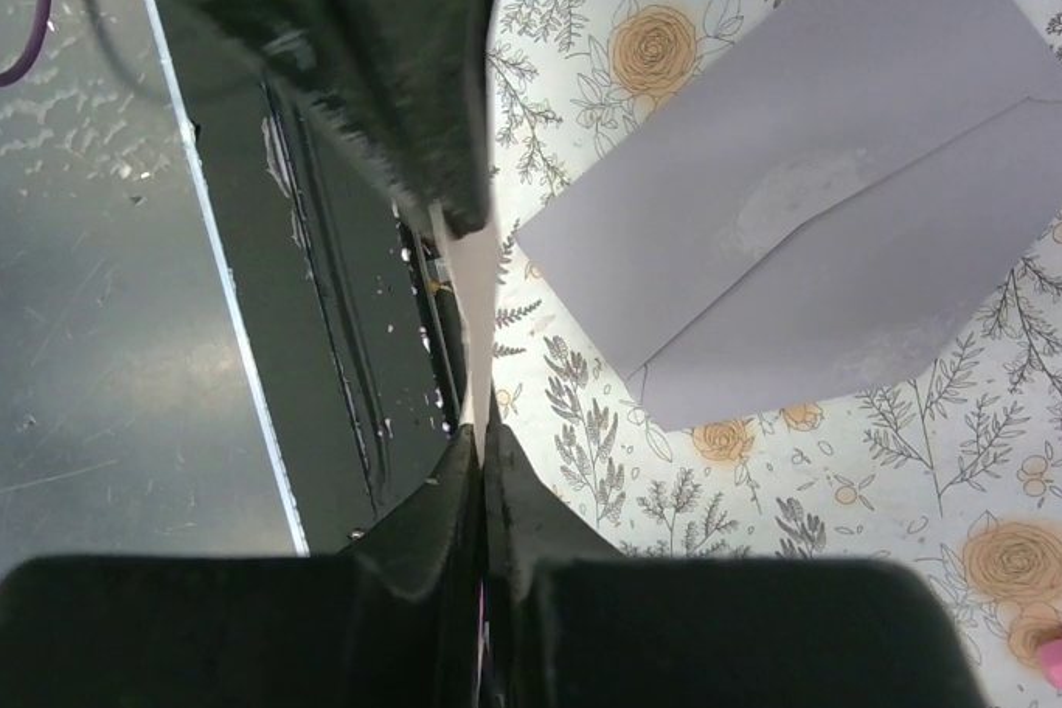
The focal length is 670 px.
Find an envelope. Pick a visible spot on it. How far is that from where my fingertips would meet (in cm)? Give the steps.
Where the fingertips would meet: at (485, 436), depth ~ 14.9 cm
Envelope: at (772, 253), depth ~ 31.1 cm
Forward = object depth - fingertip depth = 31.1 - 14.9 = 16.2 cm
Right of the fingertips ~ 13.3 cm
Down from the fingertips ~ -6.5 cm
Distance = sqrt(forward**2 + right**2 + down**2) = sqrt(16.2**2 + 13.3**2 + (-6.5)**2) = 21.9 cm
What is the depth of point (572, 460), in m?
0.368
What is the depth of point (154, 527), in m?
0.480
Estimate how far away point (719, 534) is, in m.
0.349
